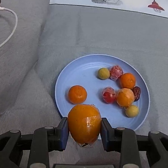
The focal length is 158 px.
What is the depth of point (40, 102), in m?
0.288
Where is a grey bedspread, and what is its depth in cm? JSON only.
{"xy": [164, 43], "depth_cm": 45.4}
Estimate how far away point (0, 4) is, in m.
0.260
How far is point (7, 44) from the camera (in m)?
0.232
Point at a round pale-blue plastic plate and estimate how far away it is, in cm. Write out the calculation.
Position in the image: (77, 73)
Endpoints: (57, 79), (150, 99)
Size in pixels = sqrt((150 - 57)^2 + (99 - 79)^2) = 95 px
Physical size: about 20.2 cm
Distance = focal length * physical size / size in pixels = 158 * 20.2 / 95 = 33.6 cm
